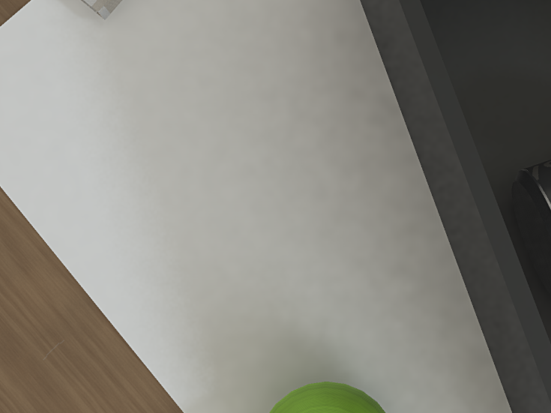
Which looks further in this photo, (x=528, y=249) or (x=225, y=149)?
(x=225, y=149)

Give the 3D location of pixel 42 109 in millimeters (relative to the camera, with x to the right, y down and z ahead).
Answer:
(-124, -52, 498)

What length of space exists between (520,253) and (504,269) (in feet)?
0.396

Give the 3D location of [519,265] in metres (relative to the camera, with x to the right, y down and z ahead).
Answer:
(0.090, 0.022, 0.346)

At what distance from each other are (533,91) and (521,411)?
0.523ft

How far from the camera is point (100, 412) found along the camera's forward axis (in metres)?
0.474

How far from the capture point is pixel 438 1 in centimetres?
48.3

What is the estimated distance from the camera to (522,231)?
1.490ft

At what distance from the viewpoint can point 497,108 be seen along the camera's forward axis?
1.550 feet

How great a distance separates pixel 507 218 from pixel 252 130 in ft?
0.447

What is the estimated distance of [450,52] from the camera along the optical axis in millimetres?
479

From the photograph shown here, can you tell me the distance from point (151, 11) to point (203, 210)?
0.112 metres

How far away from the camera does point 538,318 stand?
0.343 metres

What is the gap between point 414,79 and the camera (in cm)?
39.5

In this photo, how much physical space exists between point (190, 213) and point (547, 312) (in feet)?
0.605

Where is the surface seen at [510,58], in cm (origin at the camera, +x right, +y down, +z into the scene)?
(11.9, -7.5, 47.5)

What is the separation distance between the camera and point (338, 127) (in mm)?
482

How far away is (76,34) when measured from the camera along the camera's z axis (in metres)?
0.502

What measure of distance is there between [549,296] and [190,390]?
18.3 cm
